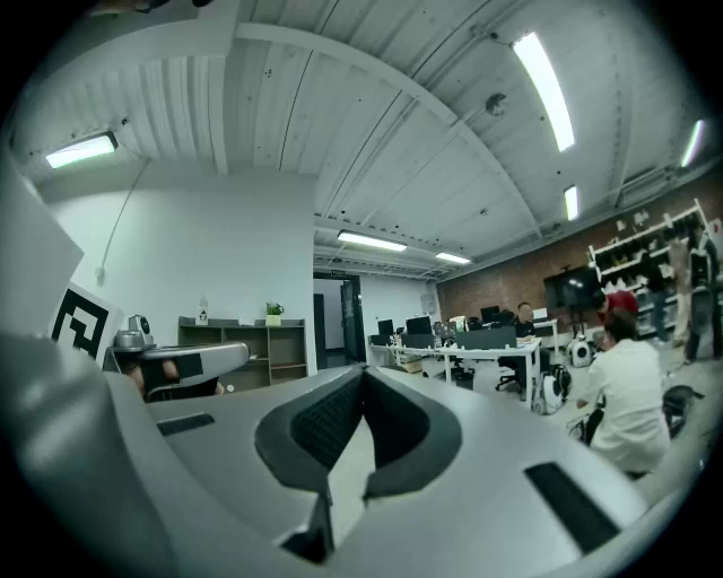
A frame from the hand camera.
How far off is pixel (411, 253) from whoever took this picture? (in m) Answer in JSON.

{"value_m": 3.87}

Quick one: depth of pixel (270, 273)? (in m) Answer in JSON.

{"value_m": 1.24}

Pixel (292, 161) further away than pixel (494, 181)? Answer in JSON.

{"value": false}

